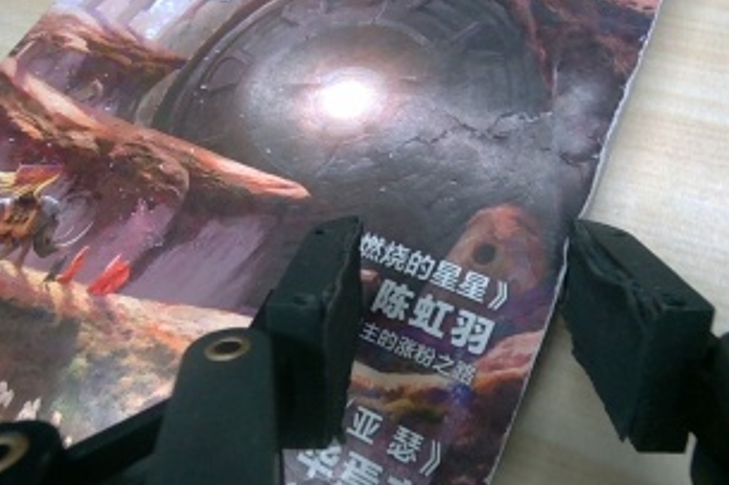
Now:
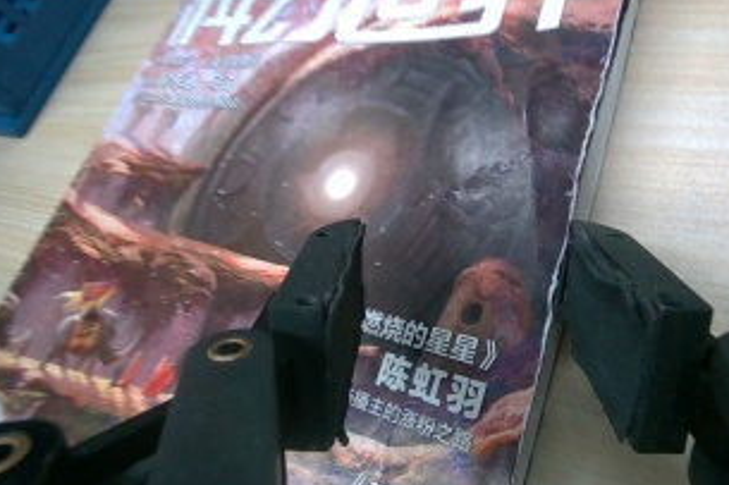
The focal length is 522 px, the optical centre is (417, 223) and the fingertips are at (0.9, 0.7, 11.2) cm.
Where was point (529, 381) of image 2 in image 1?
[539, 324]
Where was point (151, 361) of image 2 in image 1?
[101, 258]
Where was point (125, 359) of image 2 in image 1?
[68, 252]
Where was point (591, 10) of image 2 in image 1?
out of view
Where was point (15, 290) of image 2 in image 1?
out of view
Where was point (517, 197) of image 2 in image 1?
[540, 149]
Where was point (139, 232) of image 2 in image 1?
[96, 118]
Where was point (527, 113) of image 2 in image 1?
[557, 72]
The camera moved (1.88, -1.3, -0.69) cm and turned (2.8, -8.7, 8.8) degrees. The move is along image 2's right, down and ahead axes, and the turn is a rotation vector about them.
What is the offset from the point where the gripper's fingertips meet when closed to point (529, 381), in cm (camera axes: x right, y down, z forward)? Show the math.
In image 1: (539, 324)
Lens distortion: small
Without the rotation = (539, 324) rotated by (-2.8, 8.7, -8.8) degrees = (645, 329)
Shift in x = 645 - 529 = 116 px
Pixels from centre = 645 - 417 = 228 px
Depth = (focal length × move right - pixels from centre × move ahead) / shift = (522 × 1.88 - 228 × (-0.69)) / 116 = (981.36 - (-157.32)) / 116 = 1138.68 / 116 = 9.8 cm
Right of the camera = (x - centre x) × depth / focal length = (529 - 417) × 9.8 / 522 = 2.1 cm
Down from the camera = (y - centre y) × depth / focal length = (381 - 223) × 9.8 / 522 = 3.0 cm
From the fingertips = (right, down, depth) - fingertips = (2.1, 3.0, 9.8) - (0.9, 0.7, 11.2) = (1.2, 2.3, -1.4) cm
Between the fingers? maybe
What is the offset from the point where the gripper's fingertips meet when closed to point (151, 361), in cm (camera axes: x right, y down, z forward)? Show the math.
In image 1: (101, 258)
Lens distortion: small
Without the rotation = (101, 258) rotated by (-2.8, 8.7, -8.8) degrees = (209, 319)
Shift in x = 209 - 151 = 58 px
Pixels from centre = 209 - 417 = -208 px
Depth = (focal length × move right - pixels from centre × move ahead) / shift = (522 × 1.88 - (-208) × (-0.69)) / 58 = (981.36 - 143.52) / 58 = 837.84 / 58 = 14.4 cm
Right of the camera = (x - centre x) × depth / focal length = (151 - 417) × 14.4 / 522 = -7.3 cm
Down from the camera = (y - centre y) × depth / focal length = (361 - 223) × 14.4 / 522 = 3.8 cm
From the fingertips = (right, down, depth) - fingertips = (-7.3, 3.8, 14.4) - (0.9, 0.7, 11.2) = (-8.2, 3.1, 3.2) cm
Between the fingers? no
